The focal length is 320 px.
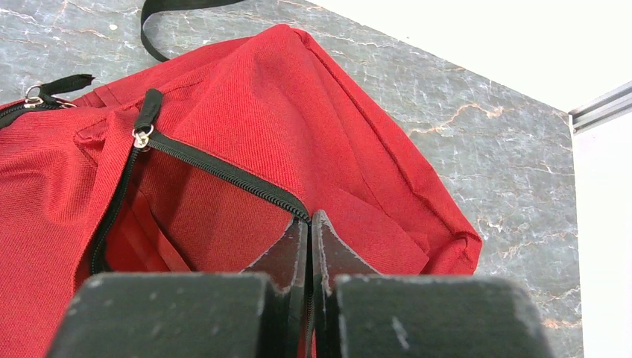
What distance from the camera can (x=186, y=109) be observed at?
193mm

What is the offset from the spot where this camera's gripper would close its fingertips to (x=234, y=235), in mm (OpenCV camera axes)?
(-56, 23, 81)

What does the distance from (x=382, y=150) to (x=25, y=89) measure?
0.357m

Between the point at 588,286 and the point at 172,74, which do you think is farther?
the point at 588,286

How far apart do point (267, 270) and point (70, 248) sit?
189 millimetres

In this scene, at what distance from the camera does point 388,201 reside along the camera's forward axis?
0.307 m

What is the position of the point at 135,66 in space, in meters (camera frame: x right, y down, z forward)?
(-0.195, -0.123, 0.348)

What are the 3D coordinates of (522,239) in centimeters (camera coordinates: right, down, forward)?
(26.7, 7.5, 41.0)

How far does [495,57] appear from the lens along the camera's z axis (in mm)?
473

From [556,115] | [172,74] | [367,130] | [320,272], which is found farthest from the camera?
[556,115]

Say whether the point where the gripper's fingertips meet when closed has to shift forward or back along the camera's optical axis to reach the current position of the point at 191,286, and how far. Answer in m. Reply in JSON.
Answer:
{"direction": "back", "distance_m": 0.116}

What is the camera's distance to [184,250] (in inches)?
8.91

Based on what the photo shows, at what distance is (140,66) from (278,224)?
0.256 metres

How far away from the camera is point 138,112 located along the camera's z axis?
195 millimetres

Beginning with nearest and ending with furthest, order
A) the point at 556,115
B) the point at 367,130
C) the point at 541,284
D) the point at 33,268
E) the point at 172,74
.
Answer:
the point at 33,268 < the point at 172,74 < the point at 367,130 < the point at 541,284 < the point at 556,115

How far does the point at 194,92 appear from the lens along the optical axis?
0.692 feet

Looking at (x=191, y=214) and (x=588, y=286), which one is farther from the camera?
(x=588, y=286)

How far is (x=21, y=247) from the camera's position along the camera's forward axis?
19.9 cm

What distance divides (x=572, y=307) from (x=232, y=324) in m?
0.513

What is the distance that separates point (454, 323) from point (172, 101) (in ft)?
0.692

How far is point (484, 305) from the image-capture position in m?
0.032

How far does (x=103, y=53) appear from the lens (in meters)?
0.345

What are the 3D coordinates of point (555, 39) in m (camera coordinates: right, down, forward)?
(0.322, -0.188, 0.426)

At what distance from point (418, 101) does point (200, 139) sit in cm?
34.1

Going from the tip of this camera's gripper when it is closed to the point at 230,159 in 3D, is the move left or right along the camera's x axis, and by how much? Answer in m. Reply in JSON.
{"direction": "left", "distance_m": 0.040}

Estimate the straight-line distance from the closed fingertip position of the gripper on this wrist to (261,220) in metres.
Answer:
0.090

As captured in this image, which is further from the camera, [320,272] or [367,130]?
[367,130]
